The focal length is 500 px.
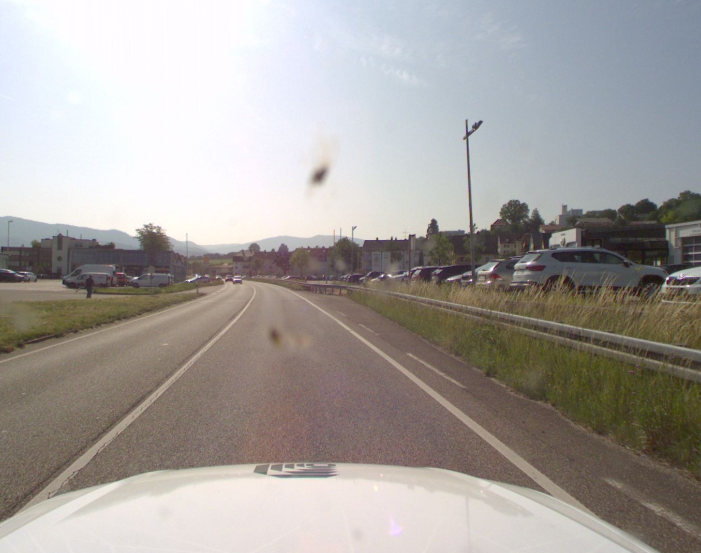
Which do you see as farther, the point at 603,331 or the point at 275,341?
the point at 275,341

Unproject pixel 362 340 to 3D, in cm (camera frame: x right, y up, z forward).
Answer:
(20, -150, 1202)

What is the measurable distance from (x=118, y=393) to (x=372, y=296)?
20258mm

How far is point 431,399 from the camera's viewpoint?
6606 millimetres

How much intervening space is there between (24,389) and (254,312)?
14886 mm

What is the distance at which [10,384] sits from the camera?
23.0 feet

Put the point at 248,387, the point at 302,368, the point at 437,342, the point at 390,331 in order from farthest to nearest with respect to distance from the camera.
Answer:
1. the point at 390,331
2. the point at 437,342
3. the point at 302,368
4. the point at 248,387

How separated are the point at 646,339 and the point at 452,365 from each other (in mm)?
3006

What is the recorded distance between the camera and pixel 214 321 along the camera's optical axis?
55.9ft

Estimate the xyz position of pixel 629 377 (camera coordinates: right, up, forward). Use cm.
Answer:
(258, -94, 512)

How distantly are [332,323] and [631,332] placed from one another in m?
10.4

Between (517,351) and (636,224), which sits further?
(636,224)

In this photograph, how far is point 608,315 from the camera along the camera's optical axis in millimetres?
8371

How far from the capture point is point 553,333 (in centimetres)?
798

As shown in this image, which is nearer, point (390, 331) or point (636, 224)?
point (390, 331)

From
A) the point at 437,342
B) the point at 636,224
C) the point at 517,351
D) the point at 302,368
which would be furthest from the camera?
the point at 636,224

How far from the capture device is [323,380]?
741 centimetres

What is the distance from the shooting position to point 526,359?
23.5 ft

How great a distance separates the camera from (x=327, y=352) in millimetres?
10078

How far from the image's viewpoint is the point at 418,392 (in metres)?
6.75

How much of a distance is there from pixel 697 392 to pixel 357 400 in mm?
3350

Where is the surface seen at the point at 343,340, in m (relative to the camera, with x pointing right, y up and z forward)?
(-0.25, -1.52, 12.11)

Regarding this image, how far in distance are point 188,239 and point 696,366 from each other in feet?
247
